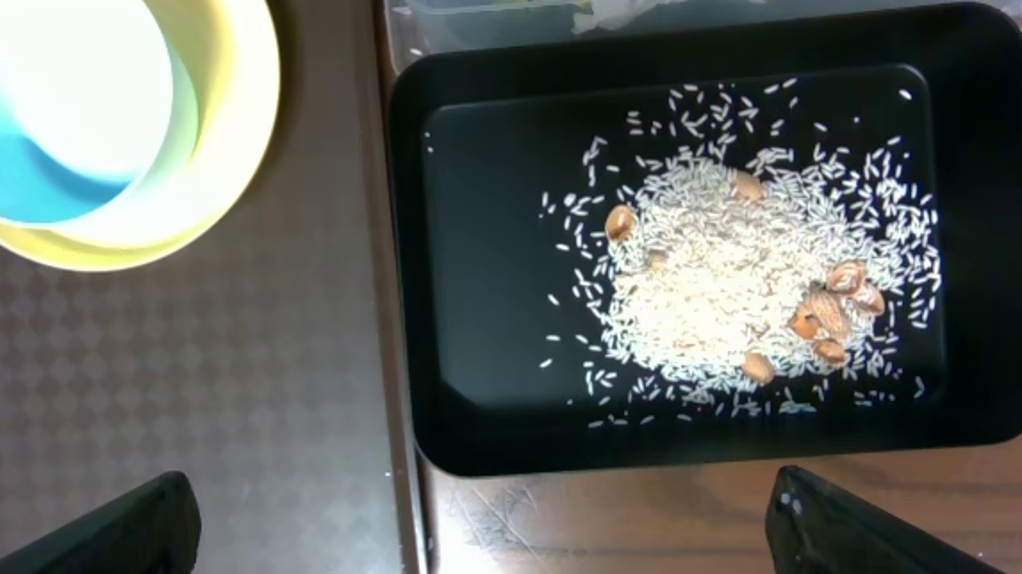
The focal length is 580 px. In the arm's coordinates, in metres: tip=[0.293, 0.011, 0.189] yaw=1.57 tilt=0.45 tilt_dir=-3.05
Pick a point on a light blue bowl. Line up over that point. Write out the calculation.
Light blue bowl: at (38, 123)
Where the gripper would land: (490, 385)
Gap right in the picture ≈ -0.231 m
Gap up in the picture ≈ 0.131 m
Picture right, in the arm's axes = (cos(yaw), sin(yaw)) = (cos(1.57), sin(1.57)) = (0.001, 1.000)
Picture up, in the arm's axes = (-sin(yaw), cos(yaw)) = (-1.000, 0.001)
Move = gap right × picture right + gap up × picture up = -0.231 × (0.001, 1.000) + 0.131 × (-1.000, 0.001) = (-0.131, -0.231) m
Target = tip + move = (0.293, 0.011) + (-0.131, -0.231) = (0.162, -0.220) m
Length of the move = √((-0.131)² + (-0.231)²) = 0.266 m
Lined up before moving (within 0.02 m)? 0.266 ≥ 0.02, so no
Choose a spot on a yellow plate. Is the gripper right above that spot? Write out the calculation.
Yellow plate: at (216, 24)
Where the gripper would land: (490, 385)
Gap right in the picture ≈ -0.135 m
Gap up in the picture ≈ 0.177 m
Picture right, in the arm's axes = (cos(yaw), sin(yaw)) = (cos(1.57), sin(1.57)) = (0.001, 1.000)
Picture up, in the arm's axes = (-sin(yaw), cos(yaw)) = (-1.000, 0.001)
Move = gap right × picture right + gap up × picture up = -0.135 × (0.001, 1.000) + 0.177 × (-1.000, 0.001) = (-0.177, -0.135) m
Target = tip + move = (0.293, 0.011) + (-0.177, -0.135) = (0.116, -0.124) m
Length of the move = √((-0.177)² + (-0.135)²) = 0.223 m
Lined up (within 0.02 m)? 0.223 ≥ 0.02, so no
